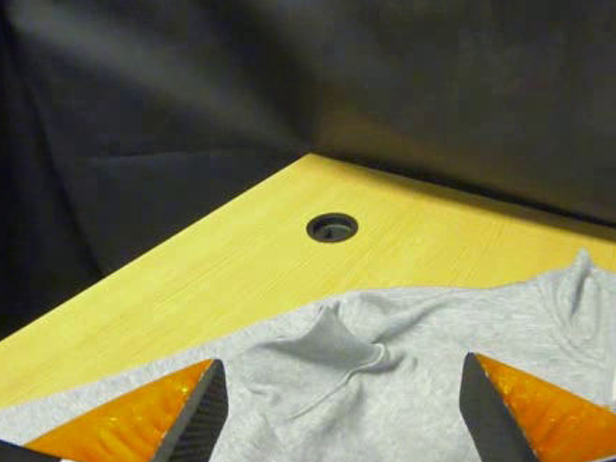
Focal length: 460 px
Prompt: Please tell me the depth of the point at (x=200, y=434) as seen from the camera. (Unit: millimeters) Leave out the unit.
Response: 117

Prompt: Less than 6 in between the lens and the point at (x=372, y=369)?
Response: no

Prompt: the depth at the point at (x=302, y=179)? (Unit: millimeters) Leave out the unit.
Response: 583

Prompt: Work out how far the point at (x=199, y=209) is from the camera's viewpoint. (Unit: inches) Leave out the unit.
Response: 27

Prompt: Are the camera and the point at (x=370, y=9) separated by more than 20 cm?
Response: yes

